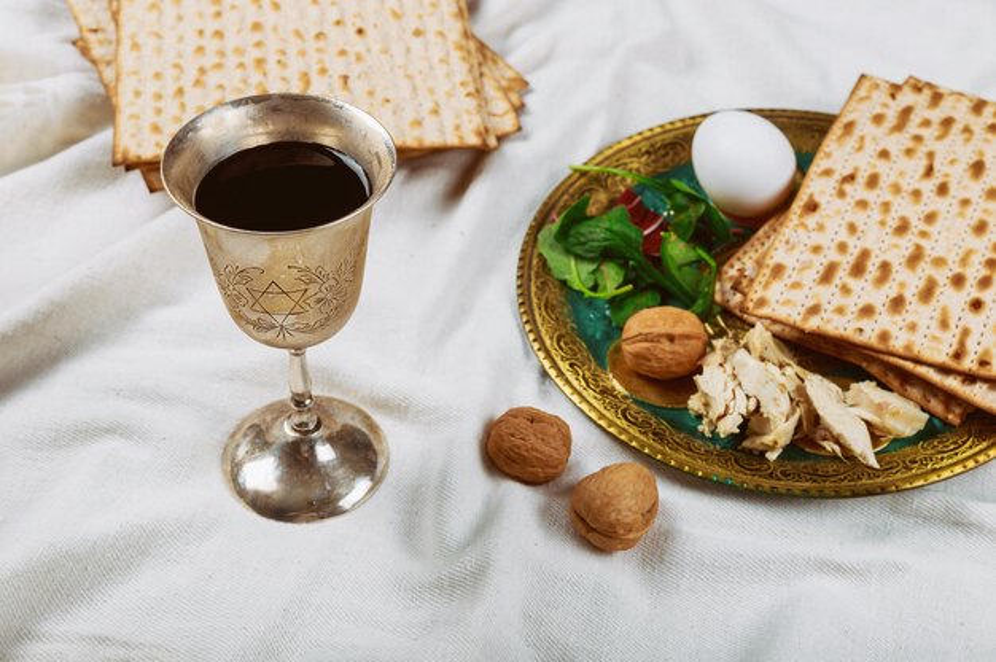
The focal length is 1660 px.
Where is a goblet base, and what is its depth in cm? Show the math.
Position in the image: (306, 462)
Edges: (225, 468), (387, 454)
Size in pixels = sqrt((387 - 225)^2 + (468 - 454)^2) = 163 px
Real size ≈ 6.9 cm
Distance = focal length * real size / size in pixels = 1660 * 6.9 / 163 = 70.3 cm
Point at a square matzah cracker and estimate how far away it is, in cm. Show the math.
Position in the image: (879, 366)
Edges: (723, 268), (993, 411)
Size in pixels = sqrt((993 - 723)^2 + (411 - 268)^2) = 306 px
Real size ≈ 13.2 cm
Distance = focal length * real size / size in pixels = 1660 * 13.2 / 306 = 71.6 cm
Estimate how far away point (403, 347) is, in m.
0.744
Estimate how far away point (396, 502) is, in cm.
68.9
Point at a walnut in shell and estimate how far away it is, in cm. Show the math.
Position in the image: (614, 506)
Edges: (583, 537), (649, 471)
Size in pixels = sqrt((649 - 583)^2 + (537 - 471)^2) = 93 px
Real size ≈ 3.7 cm
Distance = focal length * real size / size in pixels = 1660 * 3.7 / 93 = 66.0 cm
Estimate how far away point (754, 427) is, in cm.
68.2
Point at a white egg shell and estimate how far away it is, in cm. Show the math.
Position in the image: (743, 163)
Edges: (707, 118), (777, 206)
Size in pixels = sqrt((777 - 707)^2 + (206 - 118)^2) = 112 px
Real size ≈ 5.1 cm
Distance = focal length * real size / size in pixels = 1660 * 5.1 / 112 = 75.6 cm
